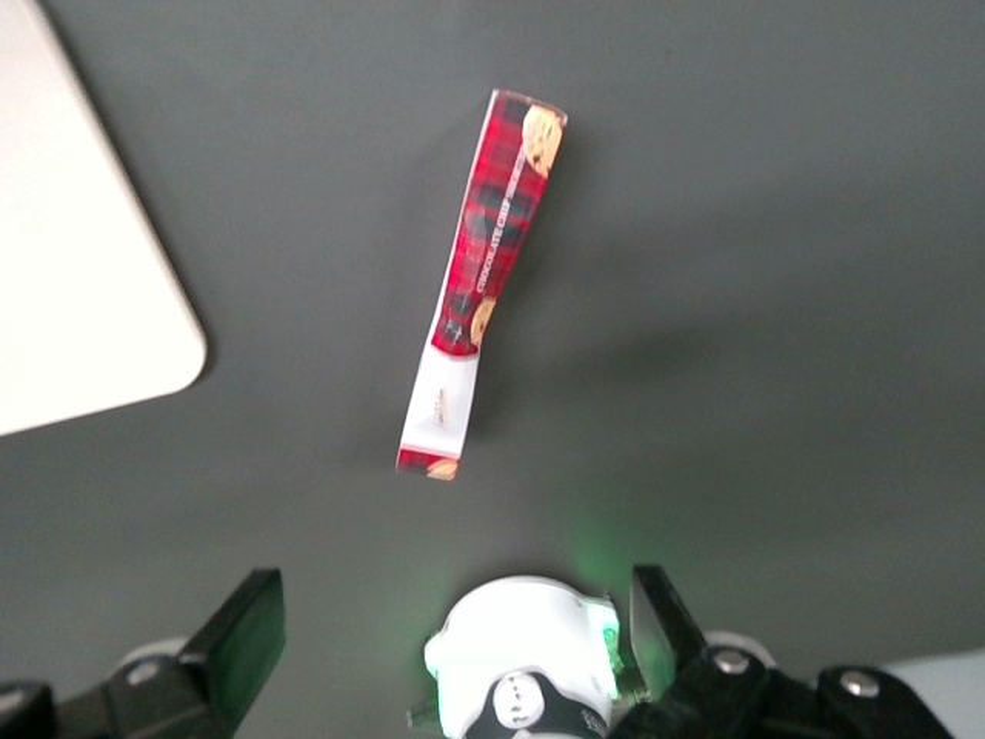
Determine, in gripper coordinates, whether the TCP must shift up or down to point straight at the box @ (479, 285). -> up
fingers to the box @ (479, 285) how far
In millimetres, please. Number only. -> 229
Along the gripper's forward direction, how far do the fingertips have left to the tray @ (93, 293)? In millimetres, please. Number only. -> 286
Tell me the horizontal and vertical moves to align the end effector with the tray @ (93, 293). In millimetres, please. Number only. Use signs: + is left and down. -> 281, -68
